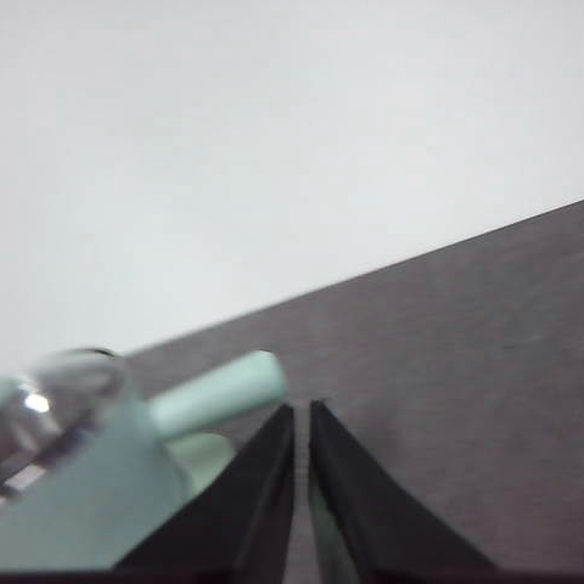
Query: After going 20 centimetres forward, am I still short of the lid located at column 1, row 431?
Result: no
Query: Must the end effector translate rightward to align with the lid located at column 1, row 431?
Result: no
